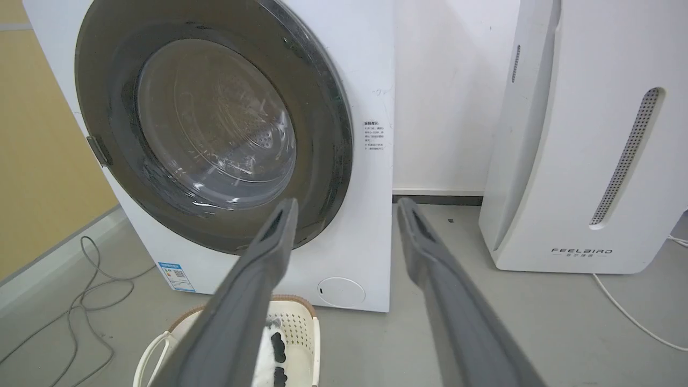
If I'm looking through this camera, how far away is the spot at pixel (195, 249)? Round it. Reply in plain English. The depth is 24 in.
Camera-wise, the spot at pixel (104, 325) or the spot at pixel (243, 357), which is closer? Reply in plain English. Pretty sure it's the spot at pixel (243, 357).
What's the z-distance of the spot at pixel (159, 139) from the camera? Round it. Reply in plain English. Approximately 20 in.
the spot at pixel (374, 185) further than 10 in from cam Yes
